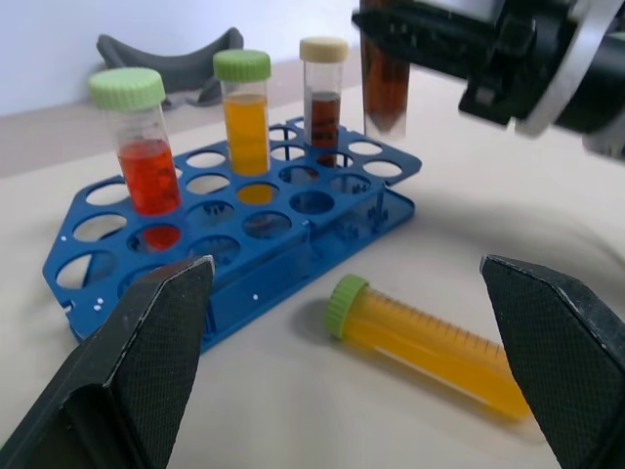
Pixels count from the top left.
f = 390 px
What depth would a depth sensor at the camera report for the surface at <24, 304> (mm)? Roughly is fine. Answer: The surface at <24, 304> sits about 227 millimeters away.
Say whether the surface at <200, 193> is located less than 200 millimeters from the camera that shot this. Yes or no? Answer: No.
Estimate how far from the lens the surface at <59, 353> is. (Unit: mm) Roughly is fine. Answer: The surface at <59, 353> sits about 201 millimeters away.
What's the range from the camera to the surface at <536, 290> (mm)? Roughly is fine. Answer: Around 79 millimeters.
Is distance camera to the surface at <488, 115> smaller than 400 millimeters? Yes or no? Answer: Yes.
